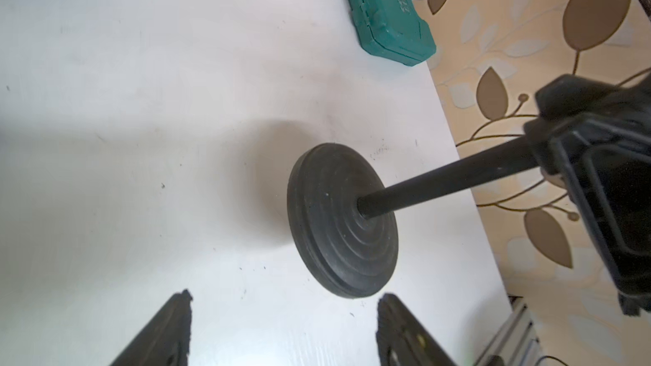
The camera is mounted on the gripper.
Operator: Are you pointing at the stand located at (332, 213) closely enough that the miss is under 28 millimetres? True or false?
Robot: False
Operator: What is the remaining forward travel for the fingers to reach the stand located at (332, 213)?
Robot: 101 millimetres
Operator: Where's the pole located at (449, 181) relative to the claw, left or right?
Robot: Right
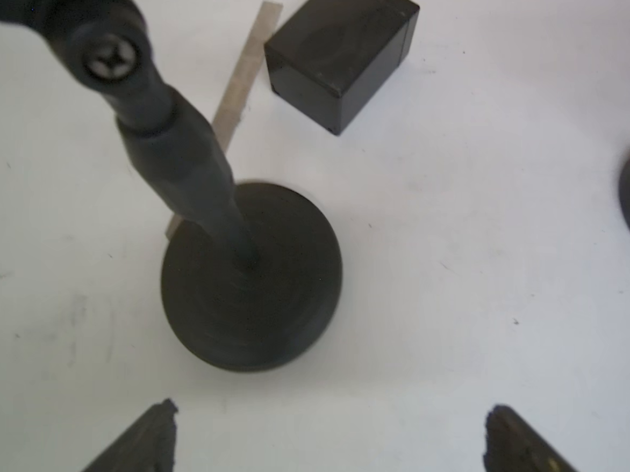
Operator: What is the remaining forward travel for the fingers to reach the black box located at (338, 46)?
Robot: 215 millimetres
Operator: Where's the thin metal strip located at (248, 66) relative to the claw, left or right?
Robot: Left
